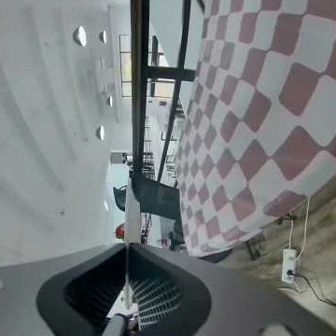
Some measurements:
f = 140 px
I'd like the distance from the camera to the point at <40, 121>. 9.3 ft
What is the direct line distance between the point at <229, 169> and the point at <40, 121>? 15.0 ft
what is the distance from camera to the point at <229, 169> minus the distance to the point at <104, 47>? -12.7 ft
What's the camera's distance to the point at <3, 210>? 5.1 ft
